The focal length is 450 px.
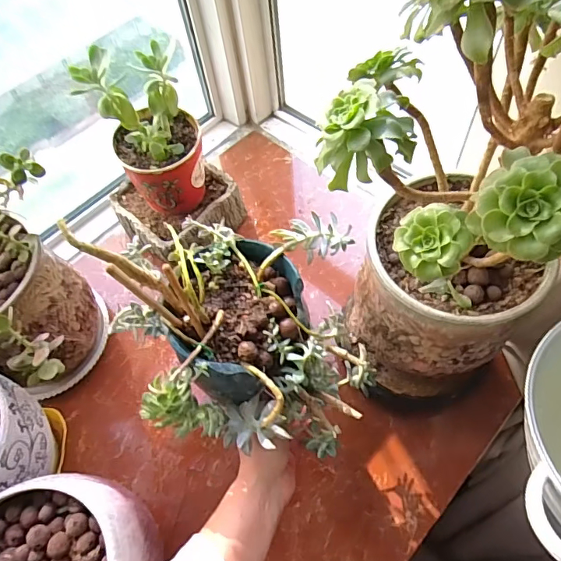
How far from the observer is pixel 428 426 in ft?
3.516

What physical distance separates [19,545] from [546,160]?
504mm

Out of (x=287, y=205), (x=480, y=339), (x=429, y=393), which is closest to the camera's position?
(x=480, y=339)

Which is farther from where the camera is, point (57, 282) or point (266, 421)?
point (57, 282)

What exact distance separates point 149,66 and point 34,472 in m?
0.522

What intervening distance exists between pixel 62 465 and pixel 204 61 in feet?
2.272

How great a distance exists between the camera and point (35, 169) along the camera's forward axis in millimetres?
570

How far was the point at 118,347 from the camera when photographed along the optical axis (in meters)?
0.695

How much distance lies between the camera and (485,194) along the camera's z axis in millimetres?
221

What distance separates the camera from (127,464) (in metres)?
0.619

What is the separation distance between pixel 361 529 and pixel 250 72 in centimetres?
75.6

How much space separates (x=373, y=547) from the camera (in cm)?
54.9

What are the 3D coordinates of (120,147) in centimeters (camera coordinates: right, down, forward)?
(-23.2, -19.2, 64.9)

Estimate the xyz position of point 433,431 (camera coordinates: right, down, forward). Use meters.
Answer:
(0.366, 0.360, 1.070)

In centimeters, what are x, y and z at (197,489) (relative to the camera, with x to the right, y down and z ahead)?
(-11.0, 27.8, 59.6)

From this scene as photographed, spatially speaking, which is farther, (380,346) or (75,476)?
(380,346)

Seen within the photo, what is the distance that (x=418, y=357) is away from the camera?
19.58 inches

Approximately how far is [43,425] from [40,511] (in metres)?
0.140

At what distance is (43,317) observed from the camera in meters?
0.554

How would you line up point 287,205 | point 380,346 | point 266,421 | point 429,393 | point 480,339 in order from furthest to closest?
point 287,205 > point 429,393 > point 380,346 > point 480,339 > point 266,421

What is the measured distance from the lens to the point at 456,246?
24.7 centimetres

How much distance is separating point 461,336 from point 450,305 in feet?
0.139

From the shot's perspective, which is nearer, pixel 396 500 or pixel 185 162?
pixel 396 500
